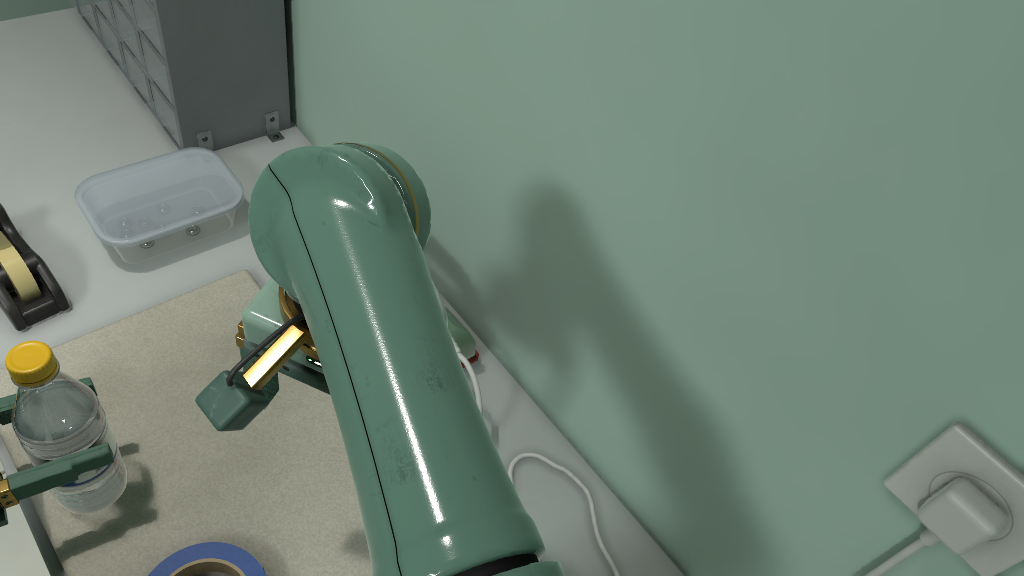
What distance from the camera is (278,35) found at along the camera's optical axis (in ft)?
3.29

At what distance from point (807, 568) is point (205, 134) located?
90.1 centimetres

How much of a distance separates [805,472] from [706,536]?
0.570ft

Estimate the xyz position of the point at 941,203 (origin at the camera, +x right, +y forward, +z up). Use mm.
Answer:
(247, 432, 49)

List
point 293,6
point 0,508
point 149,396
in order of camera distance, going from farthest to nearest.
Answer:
1. point 293,6
2. point 149,396
3. point 0,508

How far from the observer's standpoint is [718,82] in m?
0.52

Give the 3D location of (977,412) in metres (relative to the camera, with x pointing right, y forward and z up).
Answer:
(0.288, 0.465, -0.077)

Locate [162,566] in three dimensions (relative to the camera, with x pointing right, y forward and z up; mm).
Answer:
(-309, 665, -246)

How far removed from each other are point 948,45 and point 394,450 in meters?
0.35

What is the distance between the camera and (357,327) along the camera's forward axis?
327 millimetres

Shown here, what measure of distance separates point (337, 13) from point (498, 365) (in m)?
0.47

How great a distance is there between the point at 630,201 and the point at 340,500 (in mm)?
415

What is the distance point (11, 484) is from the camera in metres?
0.60

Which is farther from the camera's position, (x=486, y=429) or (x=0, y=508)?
(x=0, y=508)

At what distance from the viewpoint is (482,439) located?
0.31m

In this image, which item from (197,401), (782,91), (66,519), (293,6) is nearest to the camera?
(197,401)

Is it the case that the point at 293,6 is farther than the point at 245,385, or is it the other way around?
the point at 293,6

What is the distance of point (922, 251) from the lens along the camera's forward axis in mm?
452

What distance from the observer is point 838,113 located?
45.9cm

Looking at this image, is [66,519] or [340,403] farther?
[66,519]

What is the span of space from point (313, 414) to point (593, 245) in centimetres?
35.9

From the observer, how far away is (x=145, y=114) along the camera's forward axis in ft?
3.58

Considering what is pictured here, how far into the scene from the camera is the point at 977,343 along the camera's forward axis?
44.8cm
